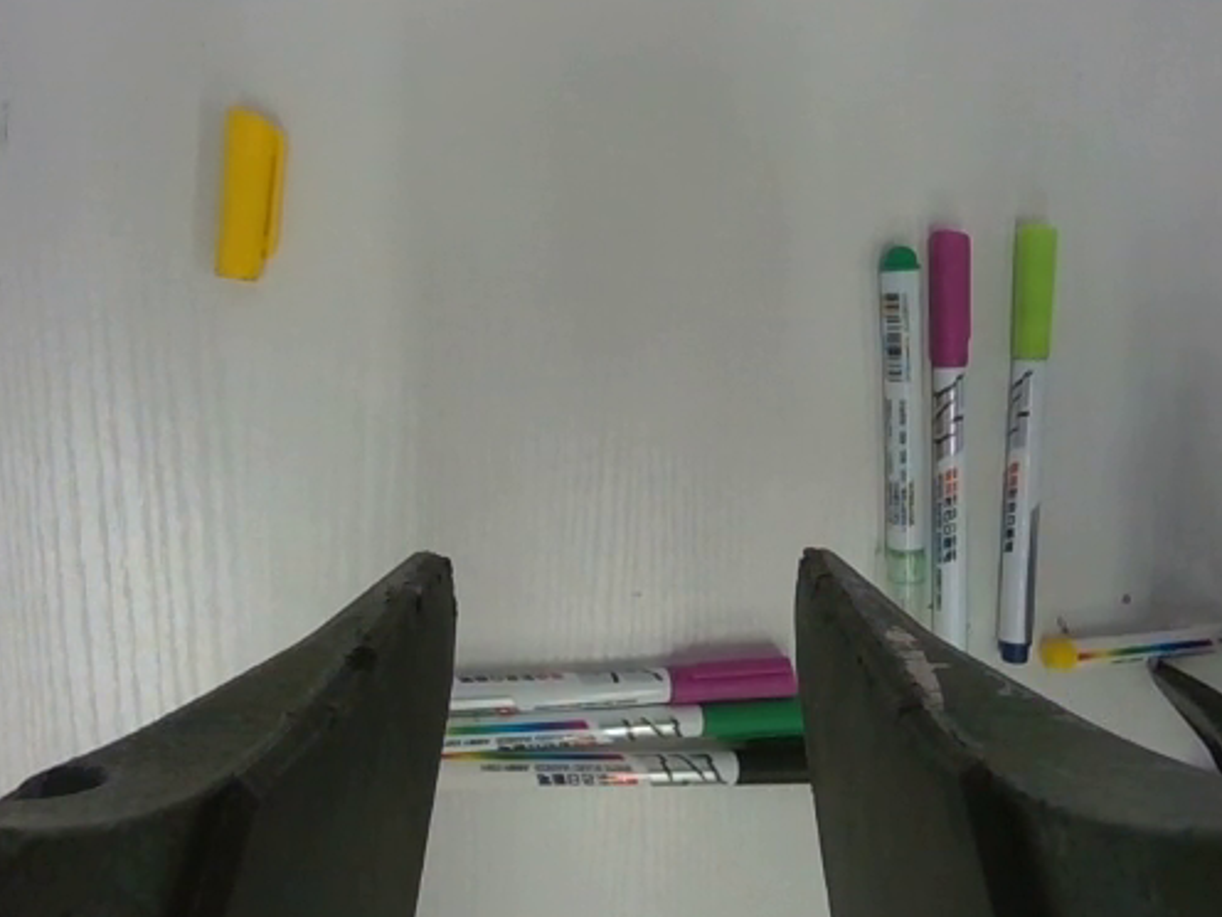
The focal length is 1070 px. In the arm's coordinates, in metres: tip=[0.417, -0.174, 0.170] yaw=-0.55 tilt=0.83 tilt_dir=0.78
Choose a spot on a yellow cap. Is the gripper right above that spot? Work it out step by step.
Yellow cap: pixel (252, 191)
Where the gripper would land: (484, 462)
Gap right in the picture ≈ -0.058 m
Gap up in the picture ≈ 0.072 m
Picture right, in the arm's axes = (cos(yaw), sin(yaw)) = (cos(-0.55), sin(-0.55)) = (0.853, -0.523)
Picture up, in the arm's axes = (-sin(yaw), cos(yaw)) = (0.523, 0.853)
Move = gap right × picture right + gap up × picture up = -0.058 × (0.853, -0.523) + 0.072 × (0.523, 0.853) = (-0.012, 0.092) m
Goal = tip + move = (0.417, -0.174) + (-0.012, 0.092) = (0.405, -0.082) m
Distance to move = √((-0.012)² + 0.092²) = 0.093 m
Lined up (within 0.02 m)? 0.093 ≥ 0.02, so no
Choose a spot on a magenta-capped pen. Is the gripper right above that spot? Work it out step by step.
Magenta-capped pen: pixel (491, 693)
Where the gripper would land: (484, 462)
Gap right in the picture ≈ 0.000 m
Gap up in the picture ≈ -0.066 m
Picture right, in the arm's axes = (cos(yaw), sin(yaw)) = (cos(-0.55), sin(-0.55)) = (0.853, -0.523)
Picture up, in the arm's axes = (-sin(yaw), cos(yaw)) = (0.523, 0.853)
Move = gap right × picture right + gap up × picture up = 0.000 × (0.853, -0.523) + (-0.066) × (0.523, 0.853) = (-0.035, -0.056) m
Goal = tip + move = (0.417, -0.174) + (-0.035, -0.056) = (0.382, -0.230) m
Distance to move = √((-0.035)² + (-0.056)²) = 0.066 m
Lined up (within 0.02 m)? 0.066 ≥ 0.02, so no
